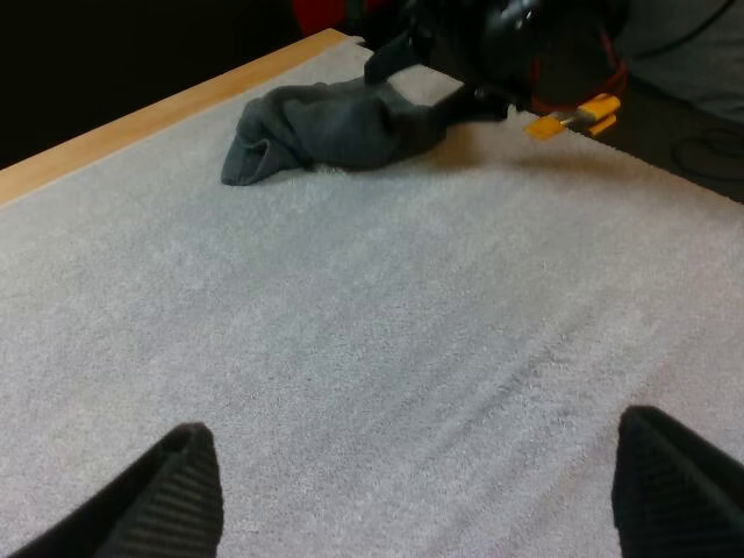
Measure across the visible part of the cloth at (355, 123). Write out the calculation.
True size: about 18.7 cm
Edges: (234, 139), (430, 114)
Apparent size = sqrt((430 - 234)^2 + (139 - 114)^2) = 198 px
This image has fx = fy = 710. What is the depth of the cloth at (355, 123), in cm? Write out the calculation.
Depth = focal length * true size / apparent size = 710 * 18.7 / 198 = 67.1 cm
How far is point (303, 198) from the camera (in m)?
0.636
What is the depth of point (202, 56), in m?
1.271
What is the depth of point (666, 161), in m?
0.825
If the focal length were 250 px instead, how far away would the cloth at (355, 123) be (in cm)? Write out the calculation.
Depth = focal length * true size / apparent size = 250 * 18.7 / 198 = 23.6 cm
